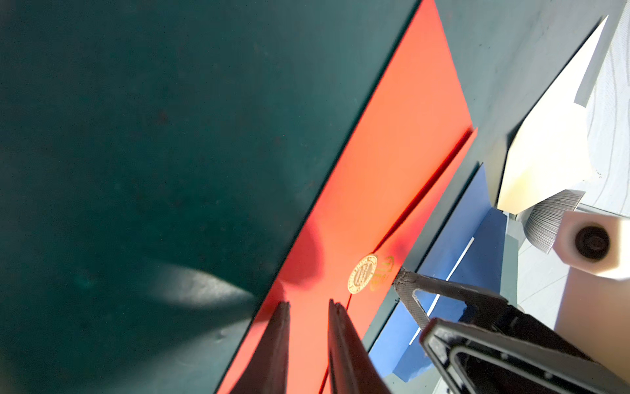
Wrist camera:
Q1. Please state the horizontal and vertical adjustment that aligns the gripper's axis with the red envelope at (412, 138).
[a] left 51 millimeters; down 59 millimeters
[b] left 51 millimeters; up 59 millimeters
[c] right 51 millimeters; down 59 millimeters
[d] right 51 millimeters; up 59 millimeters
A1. [d]

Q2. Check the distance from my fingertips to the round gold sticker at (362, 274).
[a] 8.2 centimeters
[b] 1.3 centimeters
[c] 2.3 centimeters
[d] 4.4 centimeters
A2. [d]

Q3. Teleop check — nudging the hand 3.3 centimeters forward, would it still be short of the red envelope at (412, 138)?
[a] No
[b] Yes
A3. [b]

